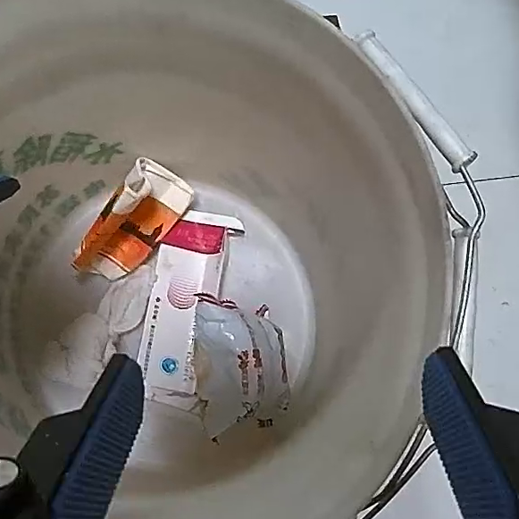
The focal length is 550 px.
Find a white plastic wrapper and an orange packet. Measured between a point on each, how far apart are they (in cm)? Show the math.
White plastic wrapper: pixel (242, 372), depth ≈ 31.1 cm
Orange packet: pixel (153, 199), depth ≈ 36.1 cm
Offset across the image ≈ 12.2 cm
Depth offset = 36.1 − 31.1 = 5.0 cm
Straight-line distance = √(offset across the image² + depth offset²) = √(12.2² + 5.0²) = 13.2 cm
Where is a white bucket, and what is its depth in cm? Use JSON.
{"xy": [197, 70], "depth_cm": 25.5}
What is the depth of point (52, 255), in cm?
36.4
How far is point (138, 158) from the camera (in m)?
0.352
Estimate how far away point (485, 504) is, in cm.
7.7
